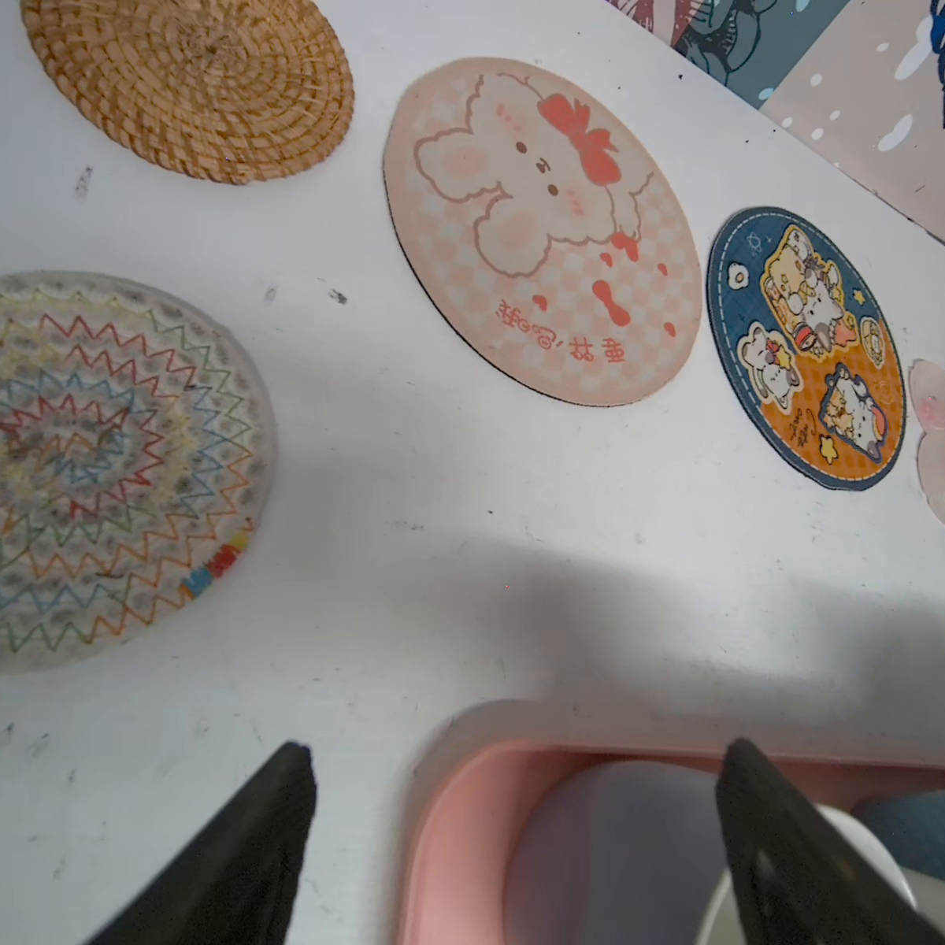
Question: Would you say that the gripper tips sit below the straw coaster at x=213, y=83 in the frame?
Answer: Yes.

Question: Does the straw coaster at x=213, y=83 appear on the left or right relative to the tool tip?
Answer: That's left.

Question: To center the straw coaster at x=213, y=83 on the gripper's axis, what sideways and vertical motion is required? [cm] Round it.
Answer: You'd move 11 cm left and 12 cm up.

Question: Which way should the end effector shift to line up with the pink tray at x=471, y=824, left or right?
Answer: Going by the photo, left.

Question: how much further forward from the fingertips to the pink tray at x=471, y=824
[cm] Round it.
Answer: 4 cm along the approach axis.

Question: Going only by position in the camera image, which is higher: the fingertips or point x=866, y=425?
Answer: Point x=866, y=425 is higher in the camera image.

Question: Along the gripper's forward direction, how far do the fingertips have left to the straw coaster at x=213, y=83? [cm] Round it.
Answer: 17 cm forward.

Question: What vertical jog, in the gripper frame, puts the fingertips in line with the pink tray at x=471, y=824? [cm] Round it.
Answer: It's 9 cm down in the gripper's frame.

